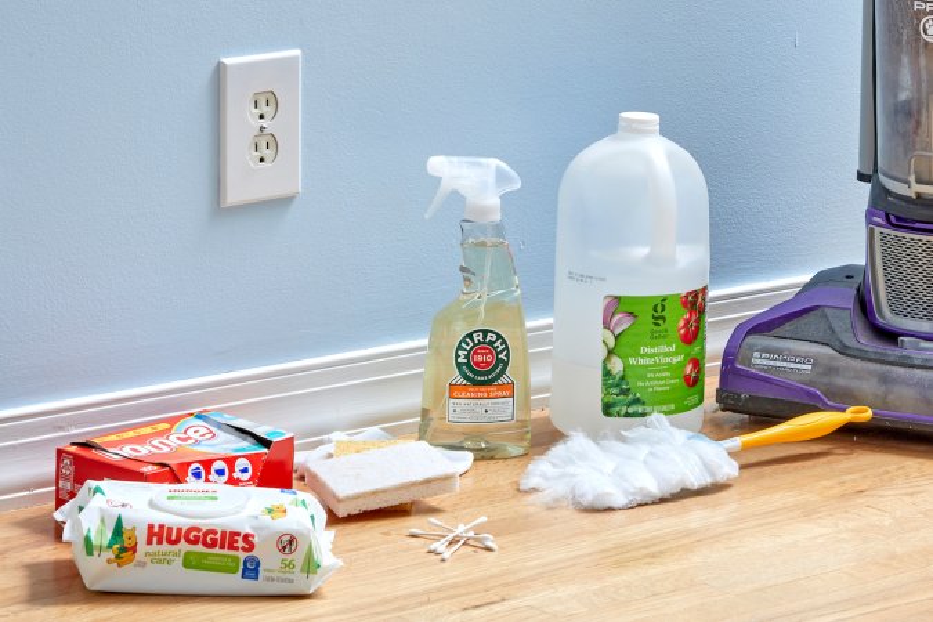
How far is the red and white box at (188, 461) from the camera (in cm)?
245.6
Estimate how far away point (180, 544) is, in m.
2.33
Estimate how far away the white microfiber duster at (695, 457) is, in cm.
256.1
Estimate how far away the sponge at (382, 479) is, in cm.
249.6
